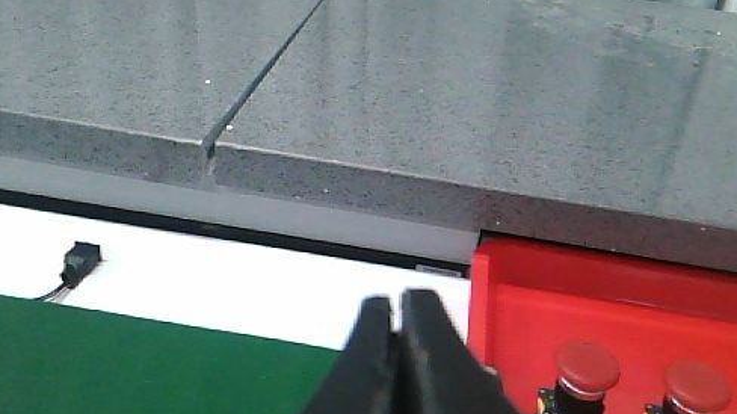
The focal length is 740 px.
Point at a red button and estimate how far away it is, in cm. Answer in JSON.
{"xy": [588, 367], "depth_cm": 44.3}
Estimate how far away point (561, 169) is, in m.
0.612
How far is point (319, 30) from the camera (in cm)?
84.8
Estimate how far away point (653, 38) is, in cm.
97.8
